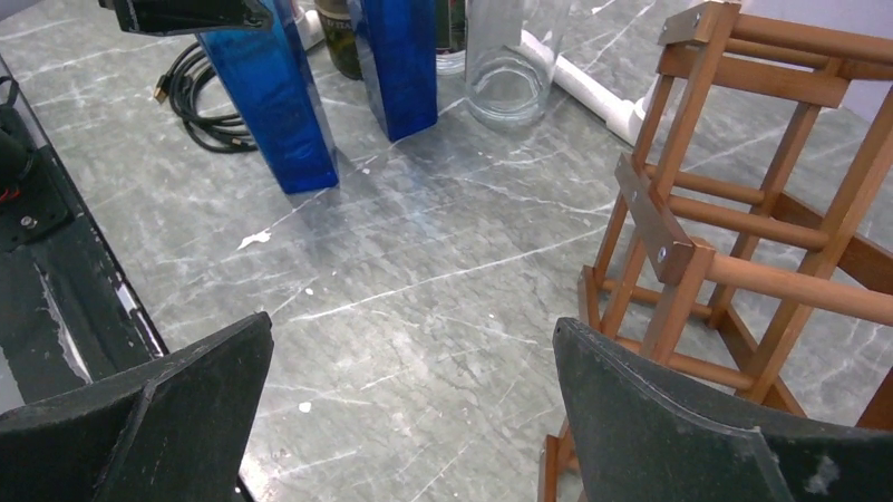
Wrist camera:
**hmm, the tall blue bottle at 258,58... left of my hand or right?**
left

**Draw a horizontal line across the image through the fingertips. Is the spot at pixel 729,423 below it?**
yes

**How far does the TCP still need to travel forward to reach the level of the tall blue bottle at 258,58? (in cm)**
26.4

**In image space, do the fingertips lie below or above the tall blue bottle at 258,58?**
below

